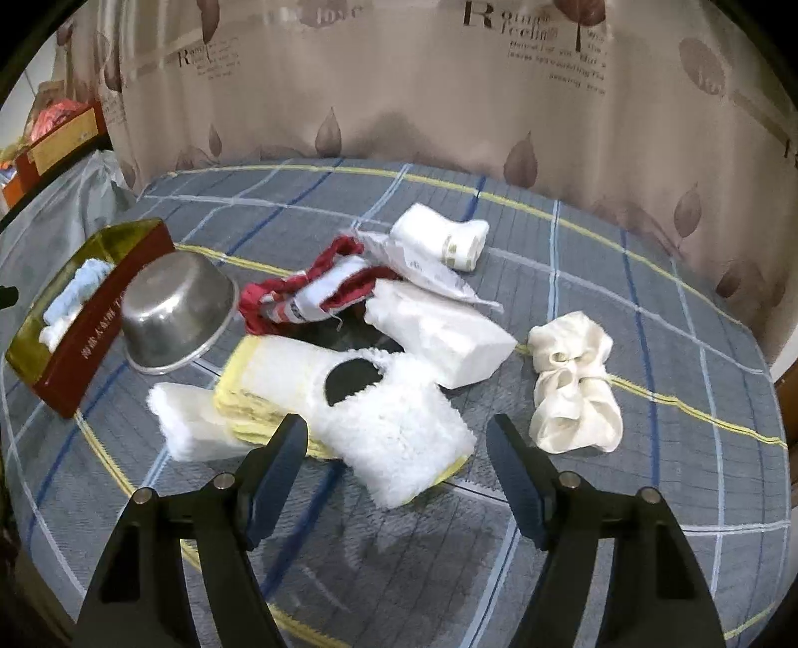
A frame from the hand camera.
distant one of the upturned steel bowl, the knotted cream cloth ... The upturned steel bowl.
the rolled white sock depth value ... 25.5 centimeters.
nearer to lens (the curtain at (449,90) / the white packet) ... The white packet.
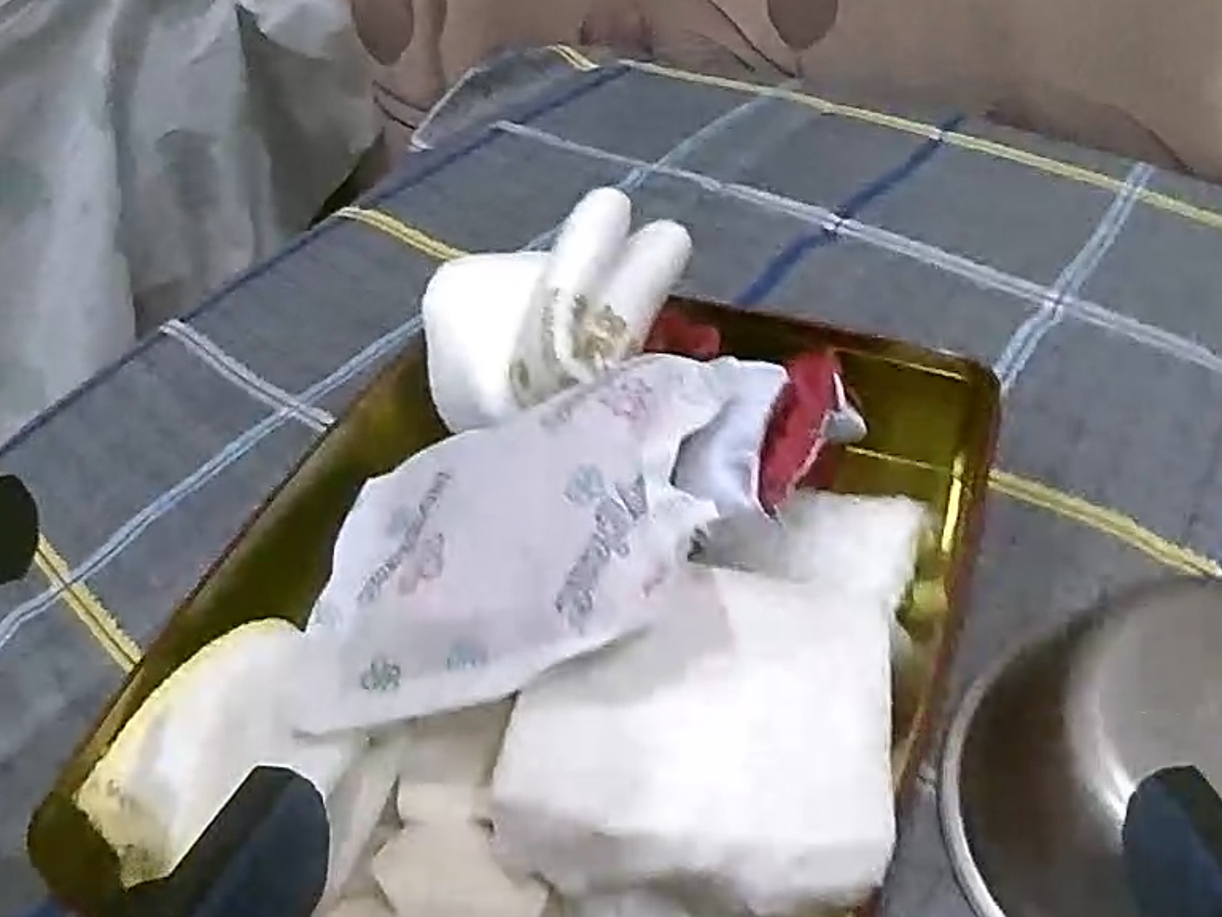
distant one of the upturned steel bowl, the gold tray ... The gold tray.
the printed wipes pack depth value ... 18.0 centimeters.
